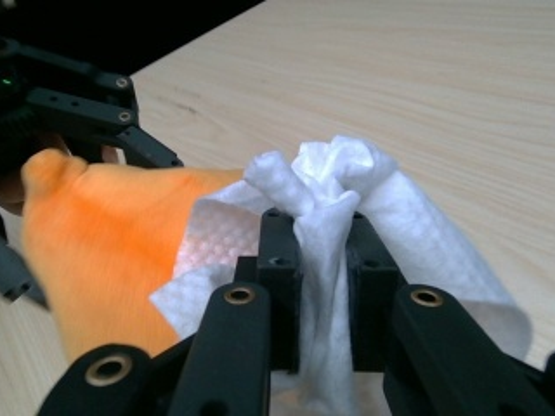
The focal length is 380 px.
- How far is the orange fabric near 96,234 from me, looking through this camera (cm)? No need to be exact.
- About 13 centimeters from the camera.
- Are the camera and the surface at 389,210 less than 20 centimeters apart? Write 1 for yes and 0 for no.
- 1
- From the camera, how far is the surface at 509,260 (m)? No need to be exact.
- The surface at 509,260 sits about 0.20 meters away.
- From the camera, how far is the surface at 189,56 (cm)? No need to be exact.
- That's 54 centimeters.
